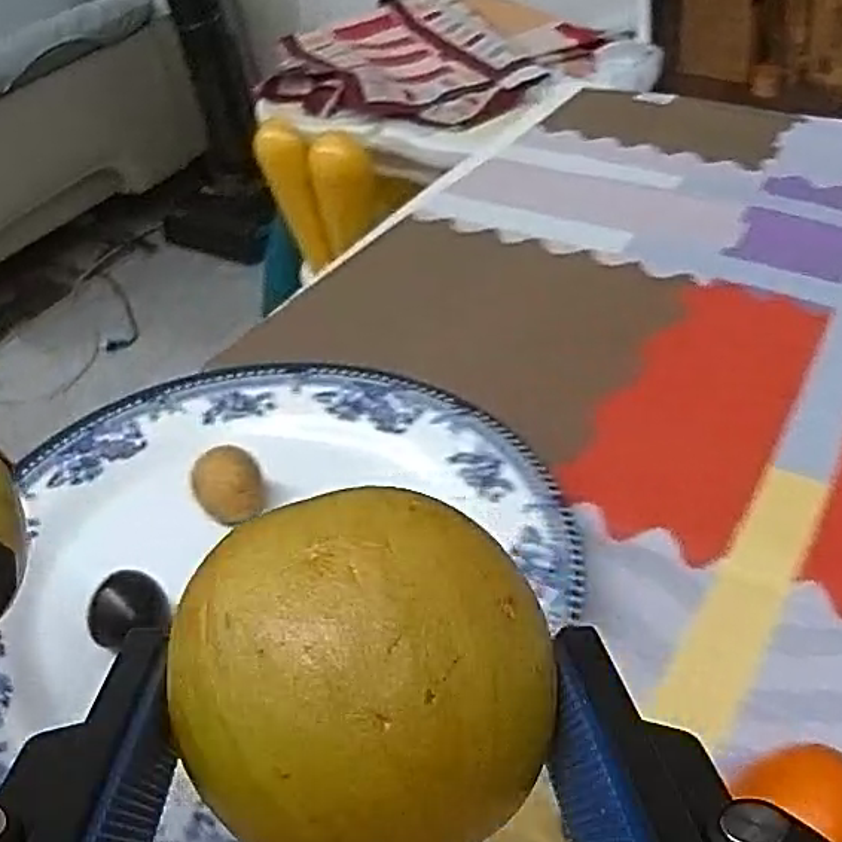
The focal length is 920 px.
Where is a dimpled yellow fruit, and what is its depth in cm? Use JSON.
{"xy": [359, 664], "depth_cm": 9.6}
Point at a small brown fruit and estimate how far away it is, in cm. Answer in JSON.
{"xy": [226, 476], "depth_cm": 31.5}
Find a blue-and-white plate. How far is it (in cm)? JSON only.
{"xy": [110, 503], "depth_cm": 33.5}
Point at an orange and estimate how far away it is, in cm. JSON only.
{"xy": [805, 778], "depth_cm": 18.4}
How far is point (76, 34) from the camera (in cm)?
175.2
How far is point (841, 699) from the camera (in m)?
0.236
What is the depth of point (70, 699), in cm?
26.5
